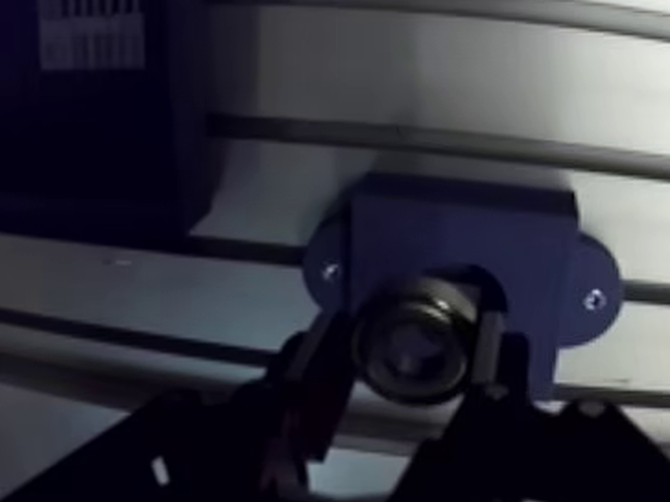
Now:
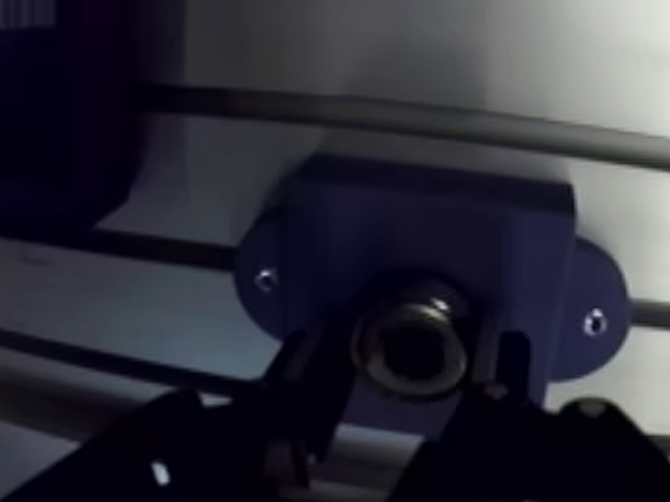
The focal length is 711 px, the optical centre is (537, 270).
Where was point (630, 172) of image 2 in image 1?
[622, 180]
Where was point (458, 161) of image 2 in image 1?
[485, 175]
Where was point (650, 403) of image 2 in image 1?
[639, 364]
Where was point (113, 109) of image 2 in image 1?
[201, 138]
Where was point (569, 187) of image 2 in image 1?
[572, 194]
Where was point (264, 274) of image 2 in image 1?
[330, 268]
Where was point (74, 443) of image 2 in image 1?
hidden
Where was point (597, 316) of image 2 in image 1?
[596, 294]
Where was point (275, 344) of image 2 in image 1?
hidden
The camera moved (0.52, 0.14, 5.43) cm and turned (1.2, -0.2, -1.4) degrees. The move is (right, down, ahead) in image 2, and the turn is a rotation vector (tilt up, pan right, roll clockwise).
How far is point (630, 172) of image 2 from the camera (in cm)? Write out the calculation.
Same point in image 1: (622, 180)
Lens distortion: small
Without the rotation = (622, 180) rotated by (-1.2, 0.2, 1.4) degrees = (626, 197)
Disparity in y = 197 − 172 = 25 px
Pixels from centre = 197 − 270 = -73 px
Depth = (focal length × move down − pixels from centre × move ahead) ÷ disparity = (711 × 0.14 − (-73) × 5.43) ÷ 25 = (99.54 − (-396.39)) ÷ 25 = 495.93 ÷ 25 = 19.8 cm
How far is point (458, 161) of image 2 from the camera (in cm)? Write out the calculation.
Same point in image 1: (485, 175)
Lens distortion: small
Without the rotation = (485, 175) rotated by (-1.2, 0.2, 1.4) degrees = (490, 189)
Disparity in x = 490 − 458 = 32 px
Pixels from centre = 490 − 537 = -47 px
Depth = (focal length × move right − pixels from centre × move ahead) ÷ disparity = (711 × 0.52 − (-47) × 5.43) ÷ 32 = (369.72 − (-255.21)) ÷ 32 = 624.93 ÷ 32 = 19.5 cm
